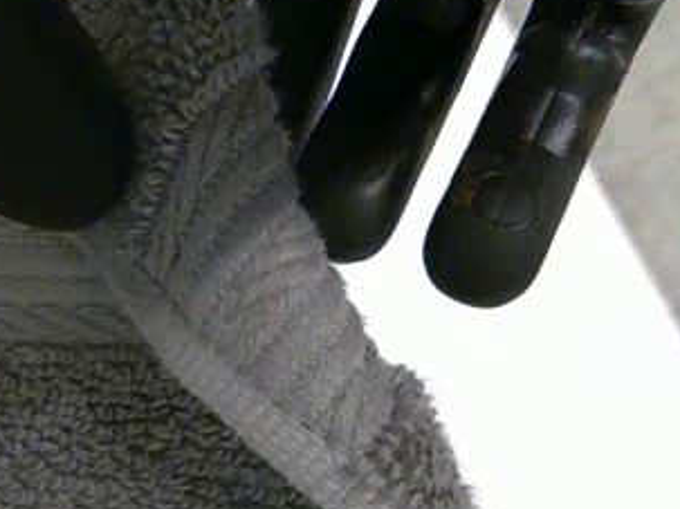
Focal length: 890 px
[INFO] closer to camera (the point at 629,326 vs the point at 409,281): the point at 409,281
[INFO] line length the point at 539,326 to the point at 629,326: 9.8cm
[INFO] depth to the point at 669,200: 61.7cm
